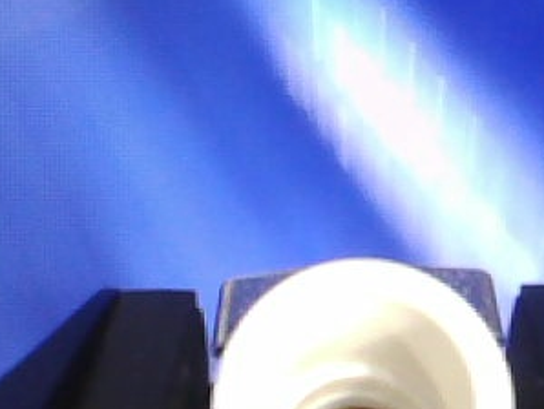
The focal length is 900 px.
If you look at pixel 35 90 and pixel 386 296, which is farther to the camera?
pixel 35 90

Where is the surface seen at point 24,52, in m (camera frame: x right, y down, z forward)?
(-0.102, -0.063, 0.377)

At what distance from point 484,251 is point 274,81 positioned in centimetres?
10.7

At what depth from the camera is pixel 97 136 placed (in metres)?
0.356

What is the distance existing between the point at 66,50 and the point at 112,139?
51 millimetres

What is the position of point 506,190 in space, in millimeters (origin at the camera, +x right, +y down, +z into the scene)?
(88, -5, 334)

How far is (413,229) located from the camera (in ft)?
1.074

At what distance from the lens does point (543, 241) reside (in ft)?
1.056

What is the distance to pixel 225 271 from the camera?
1.060 ft

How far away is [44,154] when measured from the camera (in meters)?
0.354

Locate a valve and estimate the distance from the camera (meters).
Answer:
(366, 377), 0.109 meters

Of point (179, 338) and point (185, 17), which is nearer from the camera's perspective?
point (179, 338)

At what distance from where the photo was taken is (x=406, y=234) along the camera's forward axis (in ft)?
1.069

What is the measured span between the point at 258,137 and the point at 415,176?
6.2 cm

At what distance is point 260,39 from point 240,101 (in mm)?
33

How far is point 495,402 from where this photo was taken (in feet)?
0.317

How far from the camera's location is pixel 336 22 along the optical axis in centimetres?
37.9
